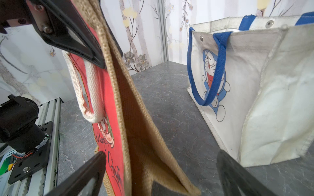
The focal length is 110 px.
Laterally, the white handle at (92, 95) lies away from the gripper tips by 81 millimetres to the left.
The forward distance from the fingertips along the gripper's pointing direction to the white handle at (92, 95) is 53 millimetres.
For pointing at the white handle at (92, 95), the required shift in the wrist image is up.
